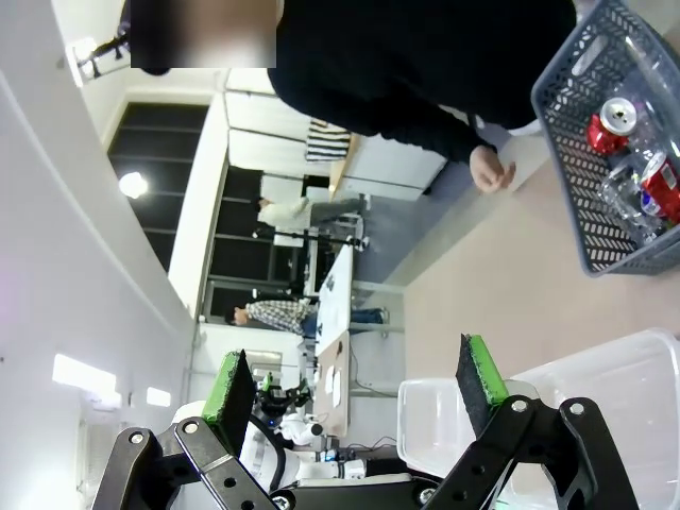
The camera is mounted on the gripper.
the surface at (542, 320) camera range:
0.6m.
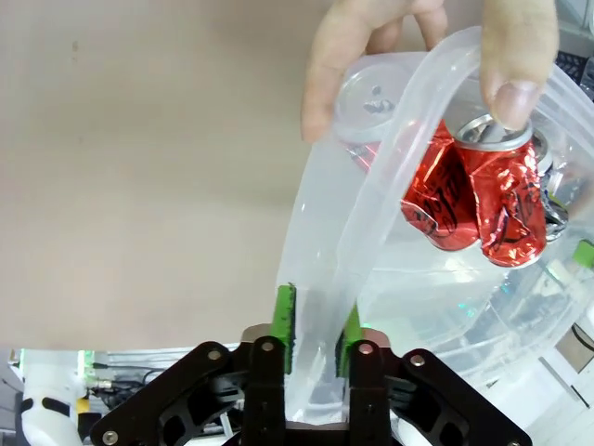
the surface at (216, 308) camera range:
0.5m.
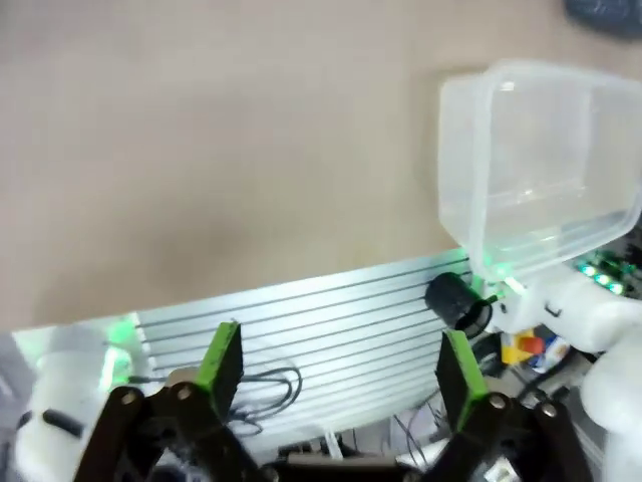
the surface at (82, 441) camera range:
0.3m.
